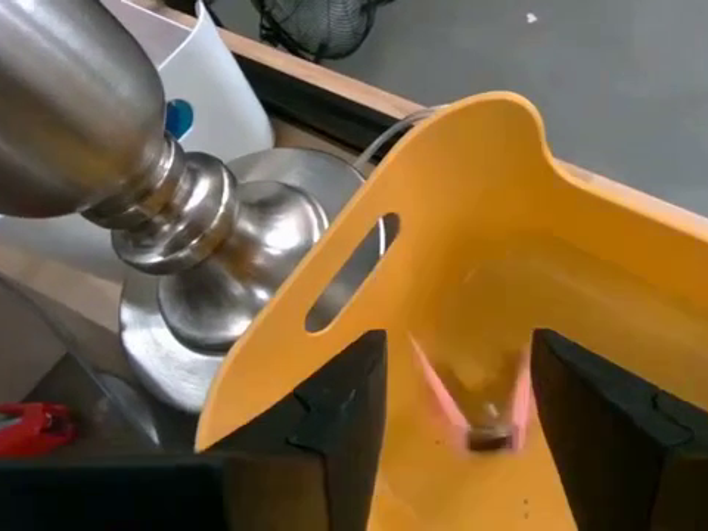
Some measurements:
[request] Up or down in the image: which way must the pink staple remover at [490, 438] move to reach the orange bin at [648, 339]? Return JSON.
[reply] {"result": "up"}
[request] Which horizontal direction, as seen in the wrist camera image, should the orange bin at [648, 339] be moved so it's aligned with the gripper? Return JSON.
[reply] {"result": "left"}
[request] left or right: which way does the orange bin at [648, 339] go to reach the pink staple remover at [490, 438]? Return JSON.
[reply] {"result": "left"}
